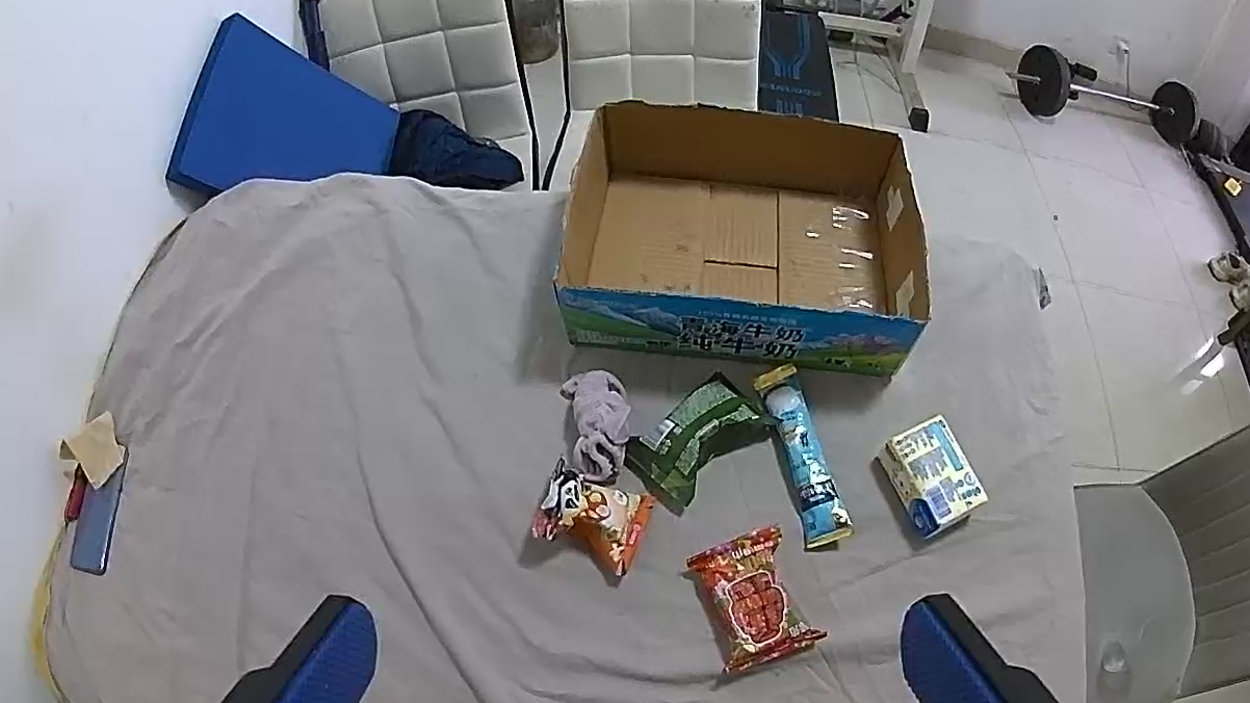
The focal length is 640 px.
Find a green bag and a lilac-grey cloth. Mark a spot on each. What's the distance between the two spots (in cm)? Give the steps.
Green bag: at (694, 433), depth ≈ 58.8 cm
Lilac-grey cloth: at (596, 418), depth ≈ 59.2 cm
Difference across the image ≈ 9.1 cm
Depth difference = 59.2 - 58.8 = 0.4 cm
Total distance = √(difference across the image² + depth difference²) = √(9.1² + 0.4²) = 9.1 cm
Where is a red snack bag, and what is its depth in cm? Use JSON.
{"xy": [751, 610], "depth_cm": 52.4}
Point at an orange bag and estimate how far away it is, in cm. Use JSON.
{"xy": [602, 521], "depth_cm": 55.3}
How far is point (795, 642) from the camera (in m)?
0.51
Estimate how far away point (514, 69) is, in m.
1.18
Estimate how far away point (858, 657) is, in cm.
51.8
